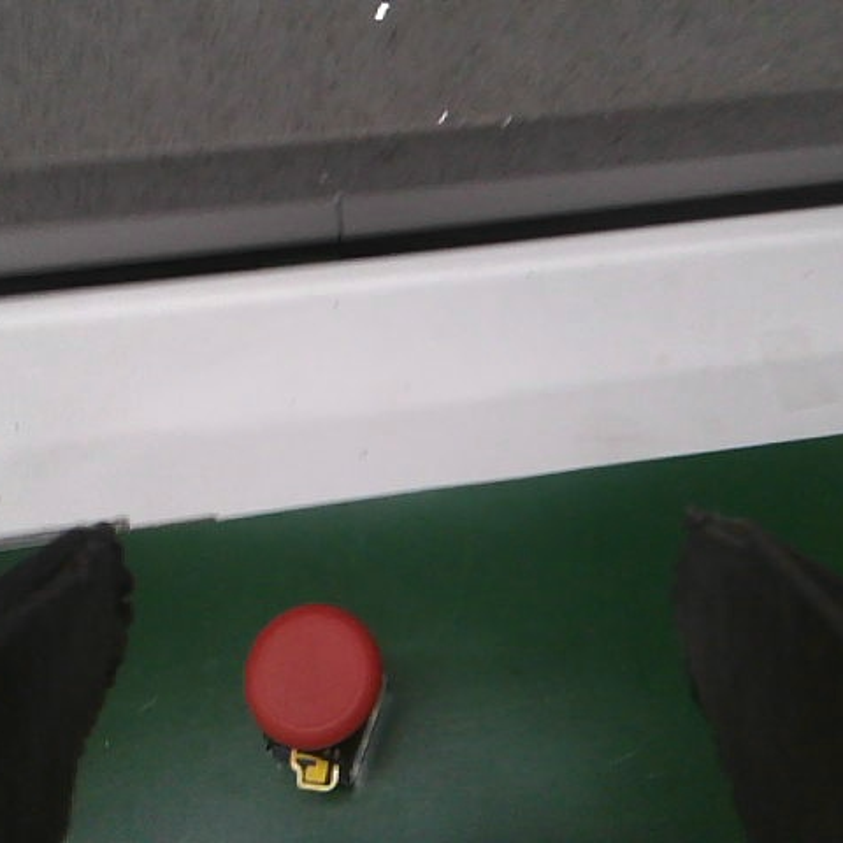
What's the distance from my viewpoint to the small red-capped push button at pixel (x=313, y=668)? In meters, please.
0.236 meters
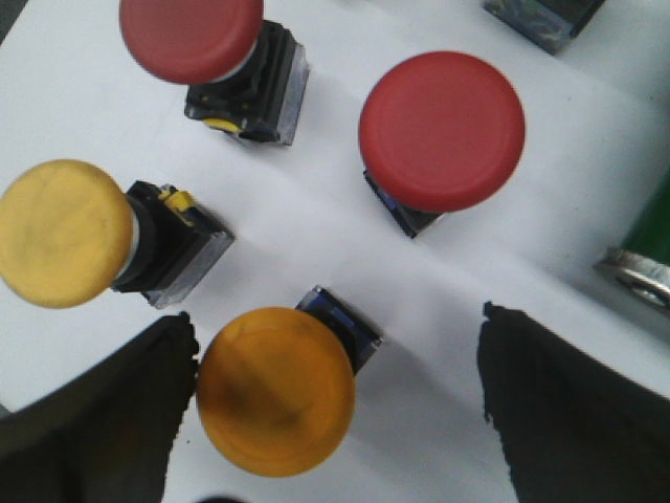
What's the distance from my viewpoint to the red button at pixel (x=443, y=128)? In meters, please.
0.119 meters
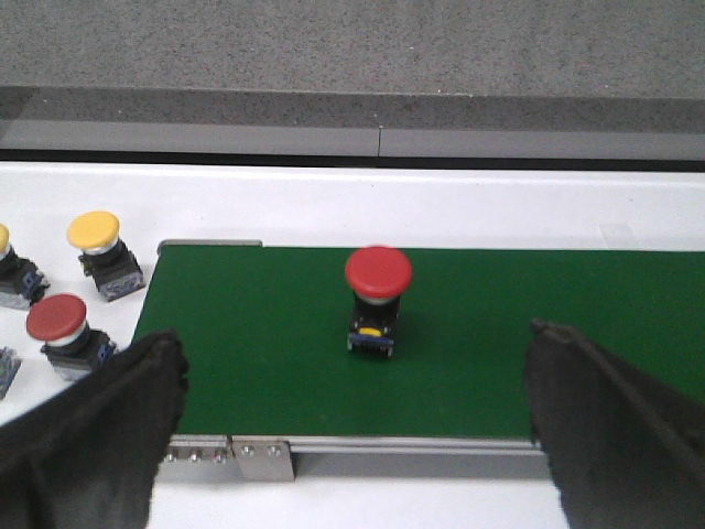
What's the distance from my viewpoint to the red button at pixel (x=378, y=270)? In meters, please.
0.307 meters
